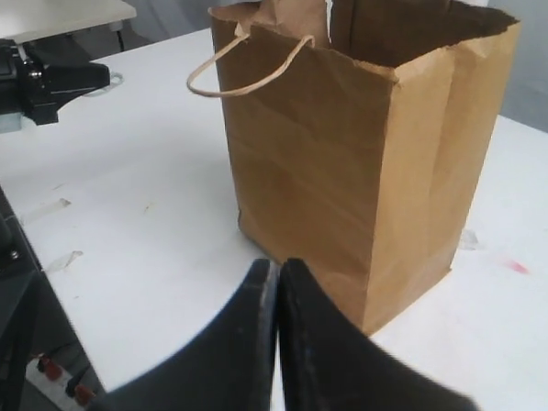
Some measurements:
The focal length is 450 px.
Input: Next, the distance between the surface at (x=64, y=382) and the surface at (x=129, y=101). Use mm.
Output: 562 mm
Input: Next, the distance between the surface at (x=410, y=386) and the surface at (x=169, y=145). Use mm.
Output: 707 mm
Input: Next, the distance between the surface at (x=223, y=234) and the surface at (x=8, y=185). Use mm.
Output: 346 mm
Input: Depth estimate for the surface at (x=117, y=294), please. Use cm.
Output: 50 cm
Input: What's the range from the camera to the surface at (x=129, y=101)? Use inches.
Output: 34 in
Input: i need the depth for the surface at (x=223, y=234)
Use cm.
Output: 57 cm
